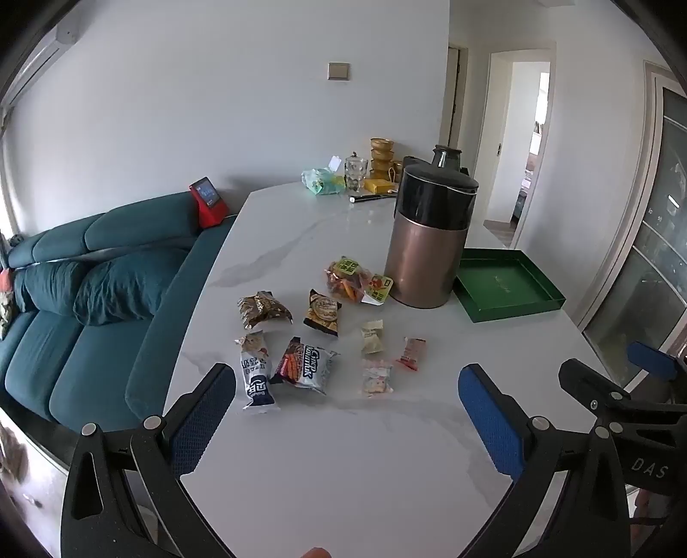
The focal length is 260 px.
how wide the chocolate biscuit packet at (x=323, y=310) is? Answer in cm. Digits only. 4.9
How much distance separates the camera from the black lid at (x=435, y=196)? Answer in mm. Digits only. 360
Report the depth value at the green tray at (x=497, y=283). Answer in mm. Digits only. 557
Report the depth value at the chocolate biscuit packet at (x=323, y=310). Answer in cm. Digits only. 43.4
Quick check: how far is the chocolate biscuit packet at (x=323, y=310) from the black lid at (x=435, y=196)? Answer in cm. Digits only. 25.5
